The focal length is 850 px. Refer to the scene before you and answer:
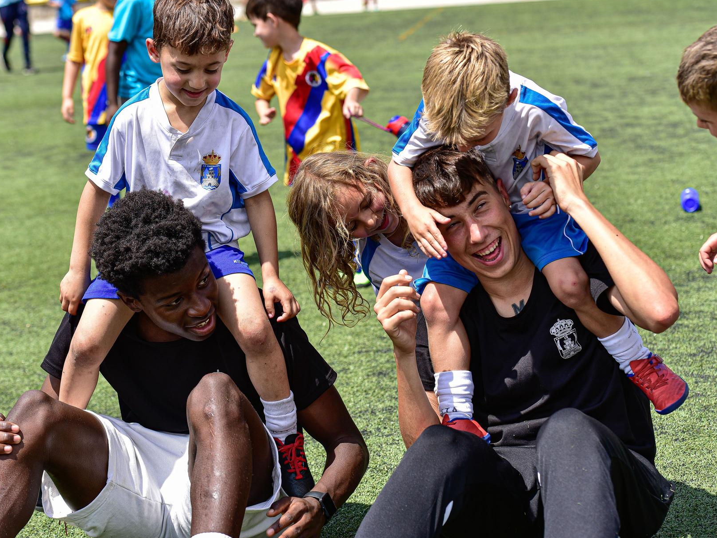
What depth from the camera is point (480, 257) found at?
102 inches

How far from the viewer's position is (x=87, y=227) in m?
3.01

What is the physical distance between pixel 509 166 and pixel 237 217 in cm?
101

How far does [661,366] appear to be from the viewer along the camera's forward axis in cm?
269

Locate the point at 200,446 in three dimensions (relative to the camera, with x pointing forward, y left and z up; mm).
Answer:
(2305, 430, -483)

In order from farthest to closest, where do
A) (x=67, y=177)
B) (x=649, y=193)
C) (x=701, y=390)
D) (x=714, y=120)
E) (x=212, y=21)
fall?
(x=67, y=177), (x=649, y=193), (x=701, y=390), (x=212, y=21), (x=714, y=120)

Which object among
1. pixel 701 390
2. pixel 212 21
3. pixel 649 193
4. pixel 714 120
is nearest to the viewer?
pixel 714 120

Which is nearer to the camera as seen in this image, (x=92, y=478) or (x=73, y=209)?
(x=92, y=478)

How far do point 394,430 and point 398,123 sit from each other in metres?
2.01

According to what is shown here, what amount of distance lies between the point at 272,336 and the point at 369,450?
32.3 inches

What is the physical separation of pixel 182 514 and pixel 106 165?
1237 millimetres

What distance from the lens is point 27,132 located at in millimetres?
10871

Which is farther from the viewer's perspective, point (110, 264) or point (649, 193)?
point (649, 193)

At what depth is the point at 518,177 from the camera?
2936mm

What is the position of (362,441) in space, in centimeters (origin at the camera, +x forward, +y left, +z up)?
(276, -1, -56)

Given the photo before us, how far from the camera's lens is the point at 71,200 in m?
7.63

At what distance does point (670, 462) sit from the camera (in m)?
3.03

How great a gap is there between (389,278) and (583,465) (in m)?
0.72

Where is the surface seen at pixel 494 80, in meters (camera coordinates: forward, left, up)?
(2.67, -0.42, 0.59)

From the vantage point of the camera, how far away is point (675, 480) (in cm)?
292

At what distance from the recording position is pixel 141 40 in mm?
5858

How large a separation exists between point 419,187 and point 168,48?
1.04 meters

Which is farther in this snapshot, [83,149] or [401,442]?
[83,149]
